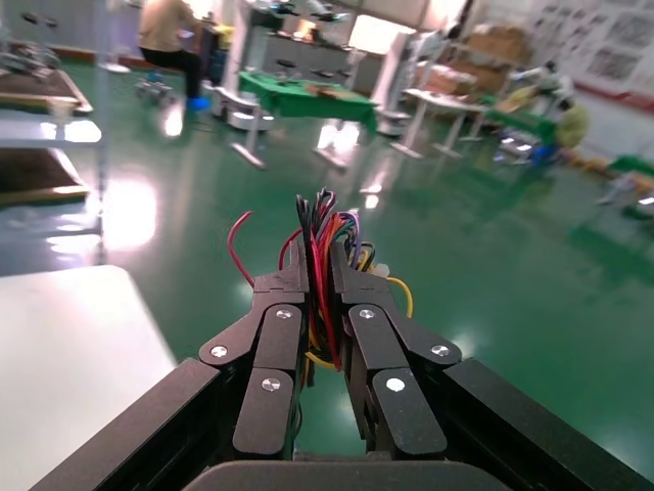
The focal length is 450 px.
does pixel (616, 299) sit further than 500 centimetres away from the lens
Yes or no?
No
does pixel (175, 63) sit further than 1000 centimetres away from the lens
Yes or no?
No
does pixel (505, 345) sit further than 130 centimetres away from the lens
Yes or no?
Yes
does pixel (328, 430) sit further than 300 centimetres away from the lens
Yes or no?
No
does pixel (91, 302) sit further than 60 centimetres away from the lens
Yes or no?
Yes
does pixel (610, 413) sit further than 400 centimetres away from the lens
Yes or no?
No
